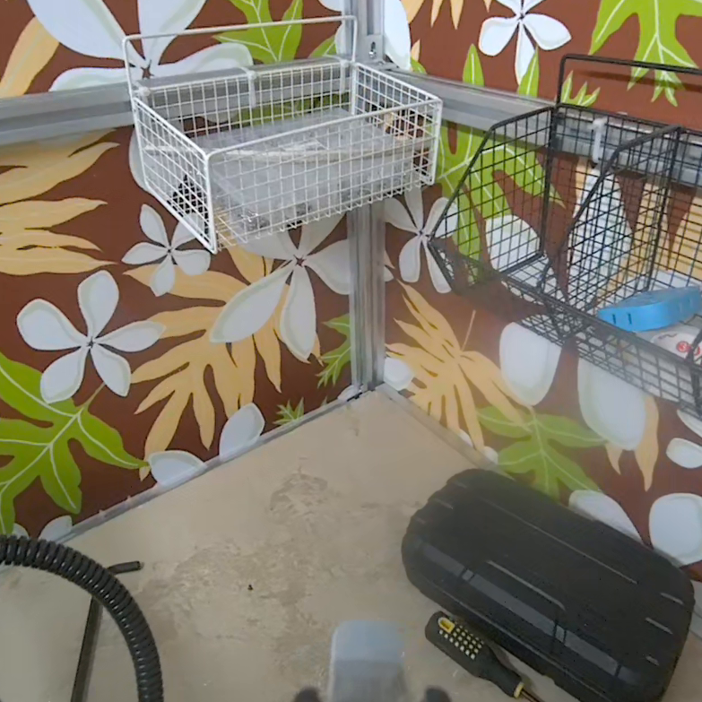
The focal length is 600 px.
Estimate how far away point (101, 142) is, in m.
0.58
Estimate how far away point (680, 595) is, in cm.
52.4
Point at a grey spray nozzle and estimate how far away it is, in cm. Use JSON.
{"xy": [365, 682], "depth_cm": 9.1}
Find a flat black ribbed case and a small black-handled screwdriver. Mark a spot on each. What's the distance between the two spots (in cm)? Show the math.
Flat black ribbed case: at (546, 591), depth ≈ 52.7 cm
Small black-handled screwdriver: at (524, 682), depth ≈ 53.0 cm
Offset in the image plane ≈ 7.8 cm
Depth offset = 53.0 - 52.7 = 0.3 cm
Distance = √(offset in the image plane² + depth offset²) = √(7.8² + 0.3²) = 7.8 cm
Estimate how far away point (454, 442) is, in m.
0.79
